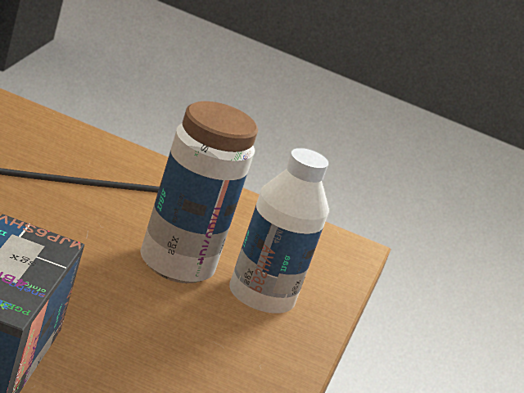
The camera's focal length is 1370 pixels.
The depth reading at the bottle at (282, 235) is 106 centimetres.
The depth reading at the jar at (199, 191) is 105 centimetres.
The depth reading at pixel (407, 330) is 247 centimetres.
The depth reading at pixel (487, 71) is 339 centimetres.
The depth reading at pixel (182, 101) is 307 centimetres.
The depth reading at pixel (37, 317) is 87 centimetres.
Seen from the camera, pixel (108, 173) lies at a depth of 122 centimetres.
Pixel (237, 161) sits 104 centimetres from the camera.
